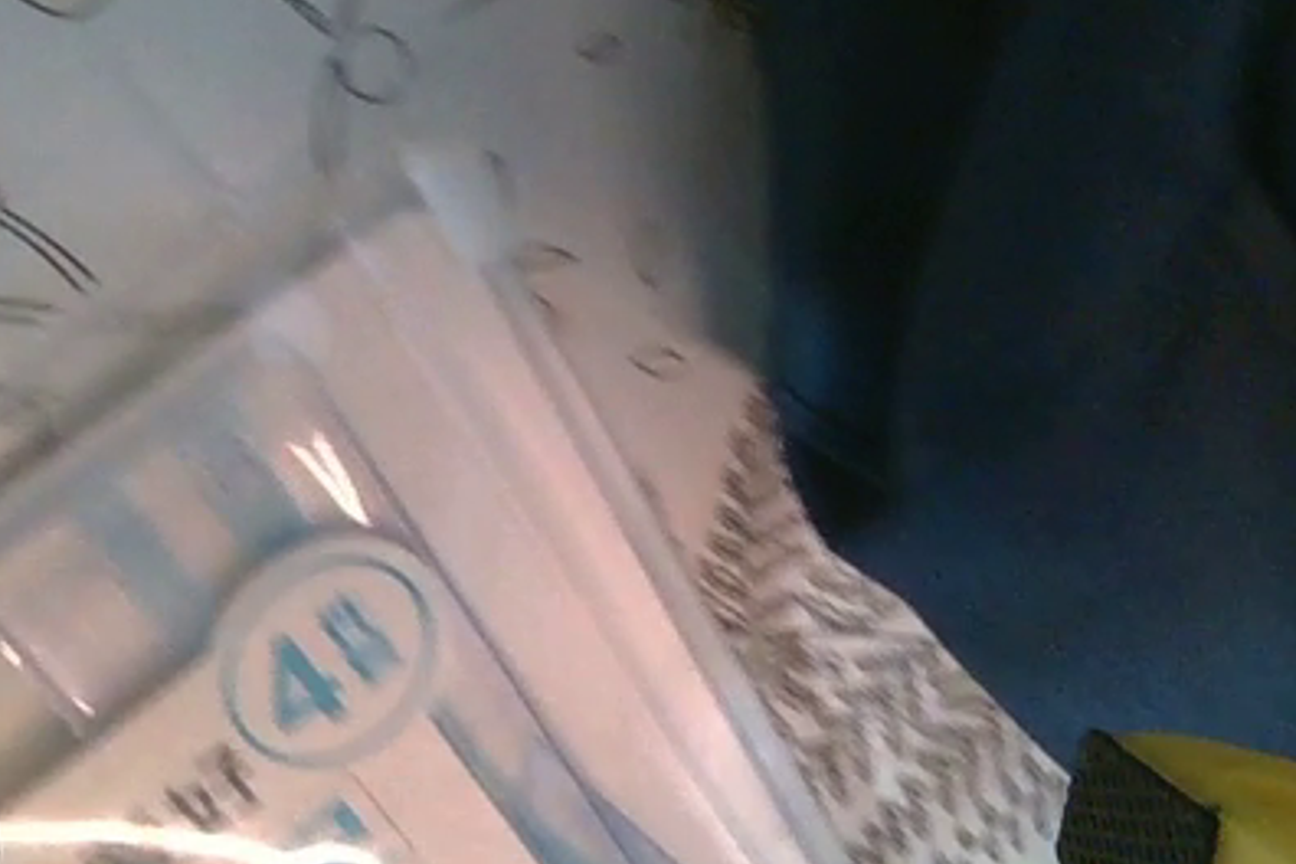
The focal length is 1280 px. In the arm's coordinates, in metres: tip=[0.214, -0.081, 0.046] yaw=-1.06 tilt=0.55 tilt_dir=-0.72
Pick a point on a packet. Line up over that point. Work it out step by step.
Packet: at (332, 826)
Spot straight below the gripper: (332, 598)
Offset right in the image ≈ -0.002 m
Offset up in the image ≈ -0.025 m
Image right, in the arm's axes = (cos(yaw), sin(yaw)) = (cos(-1.06), sin(-1.06)) = (0.489, -0.872)
Image up, in the arm's axes = (-sin(yaw), cos(yaw)) = (0.872, 0.489)
Move = offset right * image right + offset up * image up = -0.002 * (0.489, -0.872) + (-0.025) * (0.872, 0.489) = (-0.023, -0.010) m
Target = tip + move = (0.214, -0.081) + (-0.023, -0.010) = (0.191, -0.091) m
Length of the move = sqrt((-0.023)^2 + (-0.010)^2) = 0.025 m
Lined up to begin with (within 0.02 m)? 0.025 >= 0.02, so no
